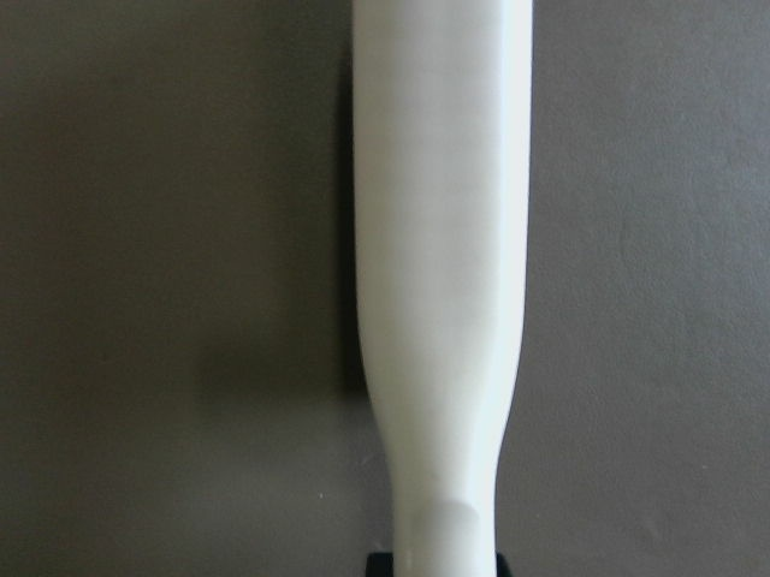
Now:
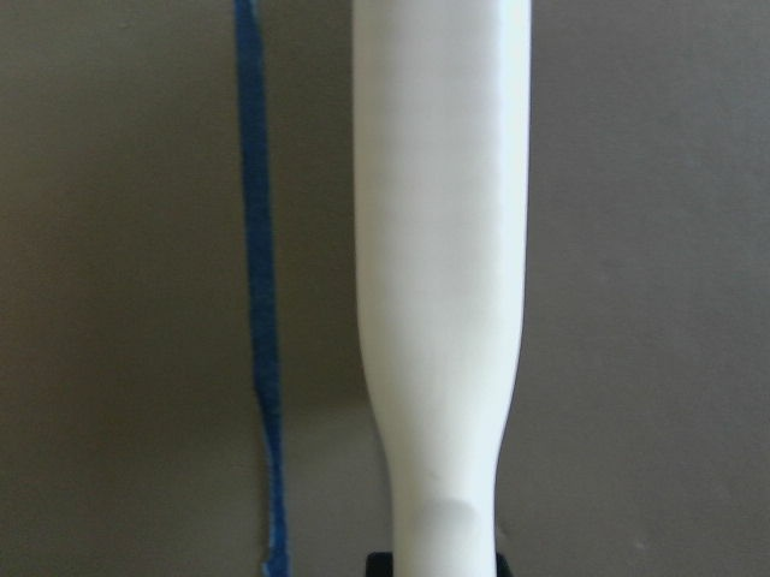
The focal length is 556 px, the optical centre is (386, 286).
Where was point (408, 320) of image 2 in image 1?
moved
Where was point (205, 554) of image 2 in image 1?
out of view
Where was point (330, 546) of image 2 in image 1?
out of view
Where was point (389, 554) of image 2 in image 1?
on the gripper
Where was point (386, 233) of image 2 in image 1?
moved
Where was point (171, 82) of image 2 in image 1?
out of view
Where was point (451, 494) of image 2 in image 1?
moved
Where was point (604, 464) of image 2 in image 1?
[36, 269]
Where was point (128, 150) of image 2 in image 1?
out of view
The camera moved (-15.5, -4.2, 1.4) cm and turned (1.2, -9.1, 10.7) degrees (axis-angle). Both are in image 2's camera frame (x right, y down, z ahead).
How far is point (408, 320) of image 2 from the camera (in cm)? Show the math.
In image 1: it moved, so can't triangulate
Depth by eye ≈ 10.1 cm
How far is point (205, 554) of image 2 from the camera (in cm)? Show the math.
In image 1: out of view, so can't triangulate
Depth by eye ≈ 20.7 cm
